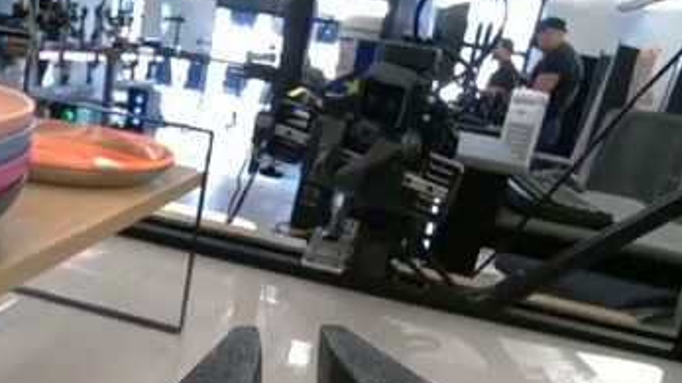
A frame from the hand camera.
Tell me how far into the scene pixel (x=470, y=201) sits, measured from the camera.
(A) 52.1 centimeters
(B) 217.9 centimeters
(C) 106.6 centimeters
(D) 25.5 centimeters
(C)

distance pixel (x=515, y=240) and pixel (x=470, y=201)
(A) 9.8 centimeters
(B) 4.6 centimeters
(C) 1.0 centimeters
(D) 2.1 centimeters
(A)

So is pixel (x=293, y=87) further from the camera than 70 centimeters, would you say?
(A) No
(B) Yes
(B)

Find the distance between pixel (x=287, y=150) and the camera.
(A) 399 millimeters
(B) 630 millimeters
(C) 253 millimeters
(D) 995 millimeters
(B)

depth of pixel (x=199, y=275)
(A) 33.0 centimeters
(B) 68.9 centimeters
(B)

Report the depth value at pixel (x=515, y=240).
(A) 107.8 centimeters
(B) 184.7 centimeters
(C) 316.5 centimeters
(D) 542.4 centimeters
(A)

